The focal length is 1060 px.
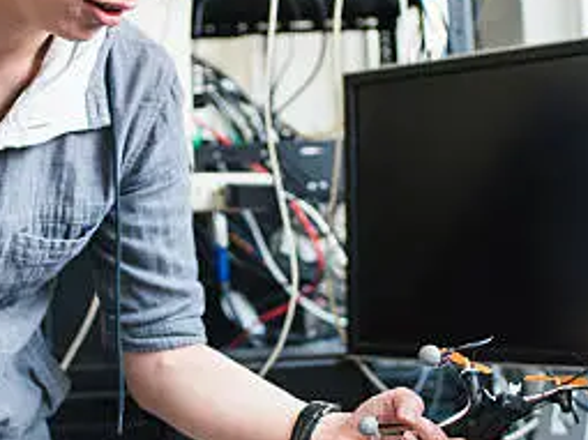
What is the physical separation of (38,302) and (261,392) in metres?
0.29

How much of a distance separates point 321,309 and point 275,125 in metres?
0.36

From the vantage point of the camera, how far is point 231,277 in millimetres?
1726

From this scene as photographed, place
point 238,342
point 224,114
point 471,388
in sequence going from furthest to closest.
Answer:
point 224,114 → point 238,342 → point 471,388

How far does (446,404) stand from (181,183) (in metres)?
0.45

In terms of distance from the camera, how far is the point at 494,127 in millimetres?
1349

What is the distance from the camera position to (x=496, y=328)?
4.38 ft

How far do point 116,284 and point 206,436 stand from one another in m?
0.22

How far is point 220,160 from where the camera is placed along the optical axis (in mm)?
1684

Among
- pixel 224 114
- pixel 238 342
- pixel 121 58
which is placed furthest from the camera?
pixel 224 114

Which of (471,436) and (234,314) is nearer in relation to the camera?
(471,436)

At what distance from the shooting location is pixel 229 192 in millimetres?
1618

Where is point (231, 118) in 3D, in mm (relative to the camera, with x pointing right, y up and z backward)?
(-121, 195, -2037)

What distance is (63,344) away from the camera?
157 centimetres

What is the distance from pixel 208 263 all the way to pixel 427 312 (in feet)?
1.37

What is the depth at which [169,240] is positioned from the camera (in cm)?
130

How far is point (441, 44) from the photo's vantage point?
1843 millimetres

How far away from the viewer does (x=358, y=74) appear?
4.79 ft

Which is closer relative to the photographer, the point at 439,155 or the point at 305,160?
the point at 439,155

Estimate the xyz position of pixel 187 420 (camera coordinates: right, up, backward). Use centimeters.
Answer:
(-13, -24, -128)

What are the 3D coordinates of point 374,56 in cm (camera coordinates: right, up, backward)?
(17, 35, -233)

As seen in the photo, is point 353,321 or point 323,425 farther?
point 353,321

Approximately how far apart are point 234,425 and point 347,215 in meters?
0.36
